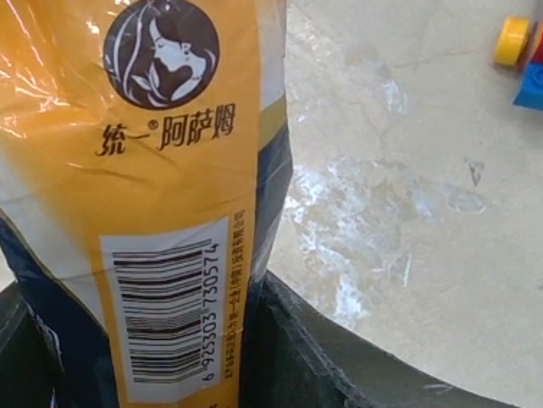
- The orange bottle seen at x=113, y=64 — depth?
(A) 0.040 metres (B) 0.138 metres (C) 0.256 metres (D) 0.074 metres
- D
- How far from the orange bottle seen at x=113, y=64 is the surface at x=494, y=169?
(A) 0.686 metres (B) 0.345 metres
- B
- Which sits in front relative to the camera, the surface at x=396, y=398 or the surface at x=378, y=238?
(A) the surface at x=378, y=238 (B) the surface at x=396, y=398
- B
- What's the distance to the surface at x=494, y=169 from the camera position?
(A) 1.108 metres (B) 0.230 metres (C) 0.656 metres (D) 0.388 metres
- D
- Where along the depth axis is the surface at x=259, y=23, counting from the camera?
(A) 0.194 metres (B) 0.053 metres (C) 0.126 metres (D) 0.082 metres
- D
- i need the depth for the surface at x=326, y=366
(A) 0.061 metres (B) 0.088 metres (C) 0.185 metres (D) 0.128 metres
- B
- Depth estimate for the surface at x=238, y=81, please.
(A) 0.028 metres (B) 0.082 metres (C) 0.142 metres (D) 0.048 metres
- B
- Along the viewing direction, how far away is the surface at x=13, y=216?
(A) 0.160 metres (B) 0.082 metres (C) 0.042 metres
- B
